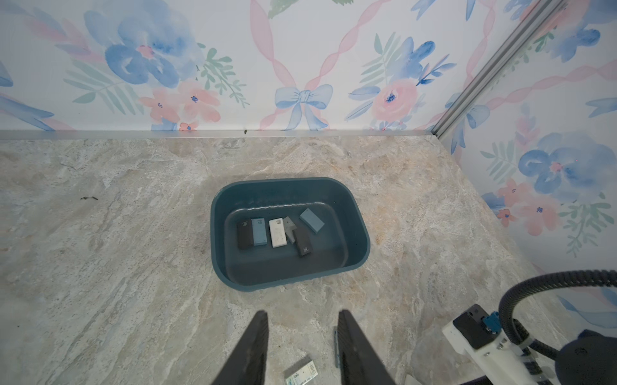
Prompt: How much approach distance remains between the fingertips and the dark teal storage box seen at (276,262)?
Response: 21.6cm

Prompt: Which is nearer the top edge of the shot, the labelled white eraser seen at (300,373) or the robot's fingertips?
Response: The robot's fingertips

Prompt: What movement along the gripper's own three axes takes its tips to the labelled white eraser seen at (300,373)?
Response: 0.5cm left, 23.9cm down and 9.4cm forward

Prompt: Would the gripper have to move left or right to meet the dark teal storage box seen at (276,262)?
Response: Left

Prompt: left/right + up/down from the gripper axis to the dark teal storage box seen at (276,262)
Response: 4.6cm left and 17.1cm down

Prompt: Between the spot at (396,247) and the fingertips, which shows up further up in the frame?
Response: The spot at (396,247)

